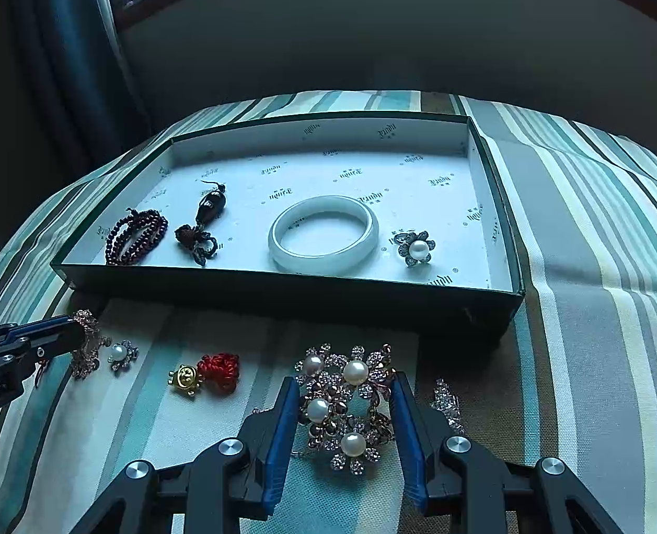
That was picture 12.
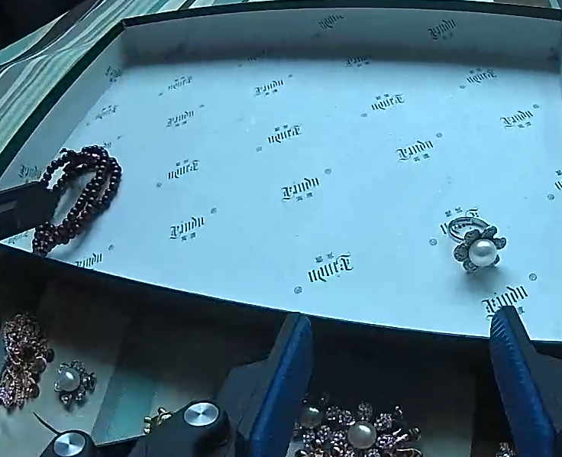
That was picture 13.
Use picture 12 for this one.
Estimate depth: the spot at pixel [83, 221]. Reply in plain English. Close to 232 millimeters.
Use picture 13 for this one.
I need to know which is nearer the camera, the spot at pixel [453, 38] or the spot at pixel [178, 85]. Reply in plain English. The spot at pixel [453, 38] is closer.
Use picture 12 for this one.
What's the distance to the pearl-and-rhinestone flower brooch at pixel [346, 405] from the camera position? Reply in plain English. Estimated at 110 millimeters.
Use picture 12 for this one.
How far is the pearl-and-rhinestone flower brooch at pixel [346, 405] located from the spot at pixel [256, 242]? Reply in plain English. I'd say 134 millimeters.
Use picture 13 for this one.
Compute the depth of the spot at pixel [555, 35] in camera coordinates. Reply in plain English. Estimated at 227 millimeters.
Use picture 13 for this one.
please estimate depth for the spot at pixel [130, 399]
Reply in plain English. 184 millimeters.
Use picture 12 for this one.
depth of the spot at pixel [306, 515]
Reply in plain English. 97 millimeters.
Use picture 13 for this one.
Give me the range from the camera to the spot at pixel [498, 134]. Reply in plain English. Roughly 215 millimeters.
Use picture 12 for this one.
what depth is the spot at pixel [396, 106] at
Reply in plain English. Roughly 408 millimeters from the viewpoint.
